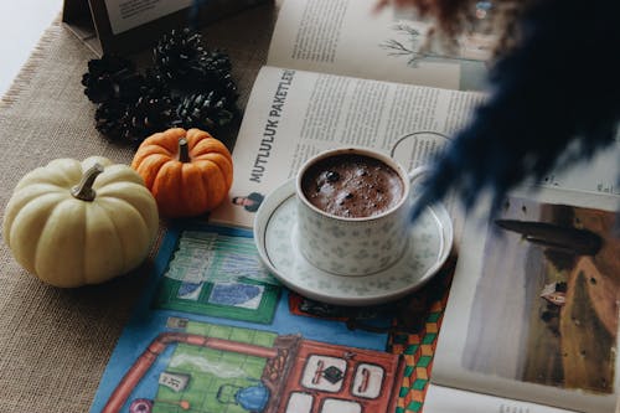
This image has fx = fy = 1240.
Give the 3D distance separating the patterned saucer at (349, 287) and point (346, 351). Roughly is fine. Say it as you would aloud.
Forty-five millimetres

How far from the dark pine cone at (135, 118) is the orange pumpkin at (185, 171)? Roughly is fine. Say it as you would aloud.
Eighty-six millimetres

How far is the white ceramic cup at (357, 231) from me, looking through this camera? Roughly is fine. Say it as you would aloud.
Seven hundred sixty-three millimetres

